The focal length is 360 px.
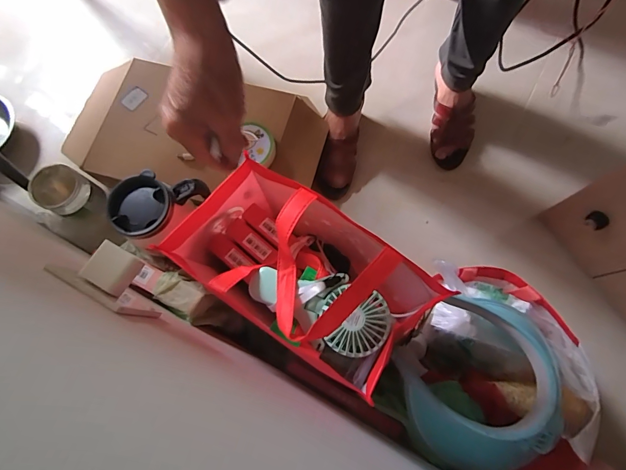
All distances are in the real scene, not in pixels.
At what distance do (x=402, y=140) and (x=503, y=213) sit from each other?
0.835 ft

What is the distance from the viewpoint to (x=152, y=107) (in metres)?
0.710

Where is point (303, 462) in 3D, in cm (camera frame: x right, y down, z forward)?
(-2.3, 56.6, 90.1)

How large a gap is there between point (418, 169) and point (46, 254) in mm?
763

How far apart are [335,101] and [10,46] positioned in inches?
41.68

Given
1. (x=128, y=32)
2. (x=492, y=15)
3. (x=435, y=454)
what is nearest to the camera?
(x=435, y=454)

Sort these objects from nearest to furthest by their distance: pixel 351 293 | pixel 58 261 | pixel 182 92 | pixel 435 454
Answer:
pixel 182 92 → pixel 351 293 → pixel 435 454 → pixel 58 261

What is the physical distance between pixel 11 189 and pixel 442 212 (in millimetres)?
897

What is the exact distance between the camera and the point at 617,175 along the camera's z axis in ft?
1.799

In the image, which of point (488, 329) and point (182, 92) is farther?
point (488, 329)

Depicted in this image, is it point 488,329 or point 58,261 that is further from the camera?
point 58,261

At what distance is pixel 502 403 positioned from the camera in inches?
20.41

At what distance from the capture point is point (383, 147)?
779 millimetres

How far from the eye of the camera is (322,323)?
0.389m

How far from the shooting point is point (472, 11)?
588mm

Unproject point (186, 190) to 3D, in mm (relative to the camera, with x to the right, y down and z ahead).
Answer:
(-175, -61, 500)

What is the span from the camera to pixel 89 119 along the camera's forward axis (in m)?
0.727

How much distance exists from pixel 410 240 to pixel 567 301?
0.332m

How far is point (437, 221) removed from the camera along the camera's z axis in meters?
0.718

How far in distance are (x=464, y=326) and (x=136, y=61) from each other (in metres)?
0.785

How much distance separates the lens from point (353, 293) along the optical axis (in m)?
0.395

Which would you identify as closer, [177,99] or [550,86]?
[177,99]

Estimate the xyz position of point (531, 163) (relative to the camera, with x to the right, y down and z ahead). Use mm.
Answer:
(451, -148, 746)
